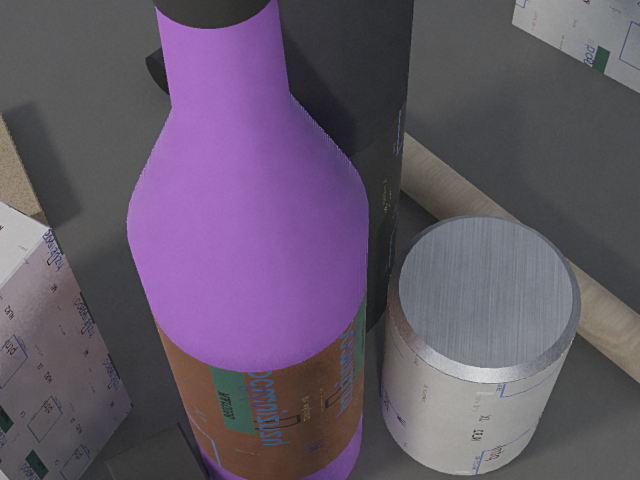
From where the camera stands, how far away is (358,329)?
1.171ft

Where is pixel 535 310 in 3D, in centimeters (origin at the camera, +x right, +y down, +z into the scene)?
(8.1, 2.7, 38.7)

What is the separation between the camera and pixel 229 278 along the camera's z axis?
0.293 meters

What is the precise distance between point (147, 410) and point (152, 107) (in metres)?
0.185

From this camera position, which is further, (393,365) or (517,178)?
(517,178)

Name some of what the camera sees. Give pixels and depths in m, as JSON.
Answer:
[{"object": "can", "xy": [474, 341], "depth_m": 0.381}]

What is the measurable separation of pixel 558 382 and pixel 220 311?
24.2 cm

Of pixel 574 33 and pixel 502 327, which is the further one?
pixel 574 33

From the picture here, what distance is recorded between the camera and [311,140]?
0.943ft

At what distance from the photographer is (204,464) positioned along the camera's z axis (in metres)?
0.472

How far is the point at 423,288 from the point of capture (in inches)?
15.47

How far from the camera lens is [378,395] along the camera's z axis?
488 millimetres

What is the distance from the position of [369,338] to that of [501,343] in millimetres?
132

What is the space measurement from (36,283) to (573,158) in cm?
31.5

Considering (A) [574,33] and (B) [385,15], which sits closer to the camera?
(B) [385,15]

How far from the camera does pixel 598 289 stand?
1.602 feet

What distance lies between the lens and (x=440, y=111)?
578mm

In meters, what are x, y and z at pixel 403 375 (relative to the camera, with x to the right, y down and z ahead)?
(0.033, 0.054, 0.409)
